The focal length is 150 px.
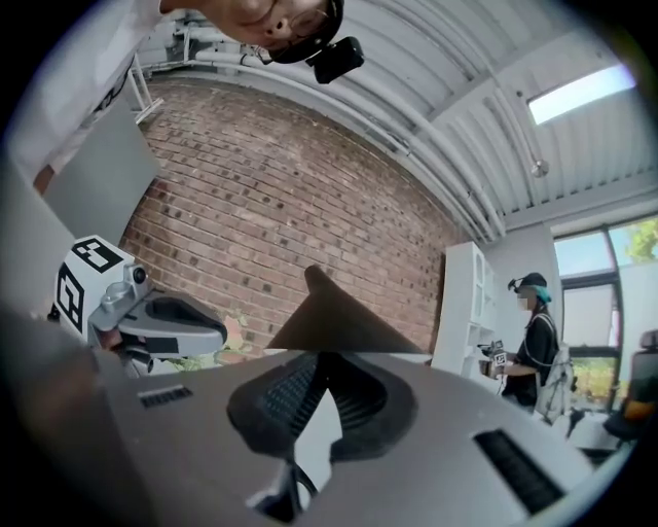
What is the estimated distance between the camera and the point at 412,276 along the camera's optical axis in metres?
1.106

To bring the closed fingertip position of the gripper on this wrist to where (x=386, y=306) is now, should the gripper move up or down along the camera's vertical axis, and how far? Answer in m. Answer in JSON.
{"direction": "down", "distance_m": 0.240}

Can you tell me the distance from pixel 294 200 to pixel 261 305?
0.568m

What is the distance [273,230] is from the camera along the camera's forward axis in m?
0.739

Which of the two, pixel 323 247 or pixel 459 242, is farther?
pixel 459 242

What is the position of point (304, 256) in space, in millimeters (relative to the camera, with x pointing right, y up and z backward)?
(-131, 23, -784)

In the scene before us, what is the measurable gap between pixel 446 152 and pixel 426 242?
0.836 m

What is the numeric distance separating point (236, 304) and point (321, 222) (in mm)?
595

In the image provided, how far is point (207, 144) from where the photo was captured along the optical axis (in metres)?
0.634

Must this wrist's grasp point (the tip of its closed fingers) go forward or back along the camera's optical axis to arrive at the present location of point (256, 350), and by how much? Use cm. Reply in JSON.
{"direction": "forward", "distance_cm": 51.5}

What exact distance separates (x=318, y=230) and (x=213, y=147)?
805 millimetres

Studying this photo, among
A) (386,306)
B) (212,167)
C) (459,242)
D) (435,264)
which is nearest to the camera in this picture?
(212,167)

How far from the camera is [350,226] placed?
0.926m

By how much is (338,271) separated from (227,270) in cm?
55.9

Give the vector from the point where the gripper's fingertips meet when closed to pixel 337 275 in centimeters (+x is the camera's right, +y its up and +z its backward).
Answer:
(4.7, -2.4, -74.0)

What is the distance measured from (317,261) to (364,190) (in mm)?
625

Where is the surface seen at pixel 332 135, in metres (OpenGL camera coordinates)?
(0.016, 0.970, -1.002)

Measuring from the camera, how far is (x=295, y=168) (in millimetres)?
834

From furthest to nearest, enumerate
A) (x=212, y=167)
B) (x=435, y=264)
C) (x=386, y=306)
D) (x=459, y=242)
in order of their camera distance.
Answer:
(x=459, y=242) > (x=435, y=264) > (x=386, y=306) > (x=212, y=167)

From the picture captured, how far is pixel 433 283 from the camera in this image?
1.215 meters

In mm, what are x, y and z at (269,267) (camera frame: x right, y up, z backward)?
(-289, -28, -708)

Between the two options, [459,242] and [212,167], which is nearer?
[212,167]

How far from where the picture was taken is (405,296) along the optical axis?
41.10 inches

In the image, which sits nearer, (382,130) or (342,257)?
(342,257)

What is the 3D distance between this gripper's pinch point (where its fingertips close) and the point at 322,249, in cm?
73.3

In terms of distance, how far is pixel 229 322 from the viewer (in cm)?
29.8

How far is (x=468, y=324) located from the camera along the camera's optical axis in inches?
34.69
